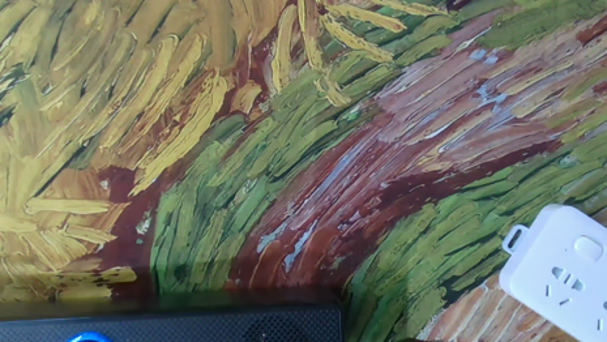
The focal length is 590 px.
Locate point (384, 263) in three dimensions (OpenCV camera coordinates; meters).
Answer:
(0.058, 0.066, 0.419)

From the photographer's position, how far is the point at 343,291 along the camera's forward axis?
0.419 metres

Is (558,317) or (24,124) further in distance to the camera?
(24,124)

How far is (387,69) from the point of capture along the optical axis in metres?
0.422

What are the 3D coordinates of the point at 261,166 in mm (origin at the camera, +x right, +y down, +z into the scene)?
(-30, -3, 422)

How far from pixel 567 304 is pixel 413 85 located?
0.184 meters

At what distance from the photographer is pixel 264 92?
423mm

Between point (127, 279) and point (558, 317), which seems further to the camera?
point (127, 279)

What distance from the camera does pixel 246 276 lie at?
420mm

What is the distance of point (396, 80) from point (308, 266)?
148 mm

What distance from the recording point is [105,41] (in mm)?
424

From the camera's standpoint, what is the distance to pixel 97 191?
0.422m

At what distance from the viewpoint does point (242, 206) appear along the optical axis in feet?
1.383

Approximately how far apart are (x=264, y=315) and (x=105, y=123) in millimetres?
178

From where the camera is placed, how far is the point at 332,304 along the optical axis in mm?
365

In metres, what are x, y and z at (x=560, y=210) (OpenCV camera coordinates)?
(0.177, 0.027, 0.400)

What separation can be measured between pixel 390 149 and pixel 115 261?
8.29 inches

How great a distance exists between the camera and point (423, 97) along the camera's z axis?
1.382 feet

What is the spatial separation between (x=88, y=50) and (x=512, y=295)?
342mm

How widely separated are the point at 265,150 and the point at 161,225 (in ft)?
0.298
